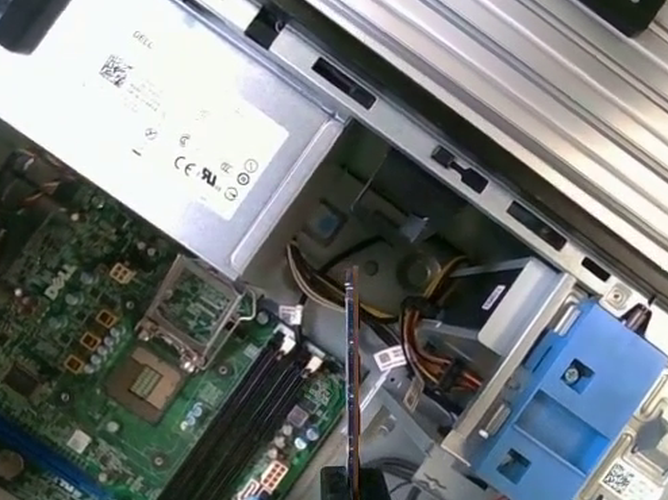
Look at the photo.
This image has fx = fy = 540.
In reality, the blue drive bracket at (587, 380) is 4.4 cm wide.
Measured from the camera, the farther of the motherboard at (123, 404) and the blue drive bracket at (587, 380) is the motherboard.
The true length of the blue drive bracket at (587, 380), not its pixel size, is 8.1 cm.
